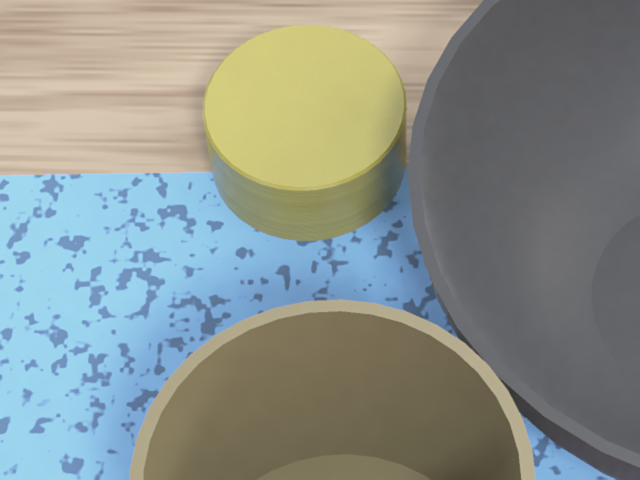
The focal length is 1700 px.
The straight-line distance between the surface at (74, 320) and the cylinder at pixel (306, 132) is 84mm.
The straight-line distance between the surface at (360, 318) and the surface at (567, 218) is 116mm.
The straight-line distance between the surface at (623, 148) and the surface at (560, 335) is 62mm.
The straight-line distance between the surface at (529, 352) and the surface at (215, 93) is 116mm.
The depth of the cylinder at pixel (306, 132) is 474mm.
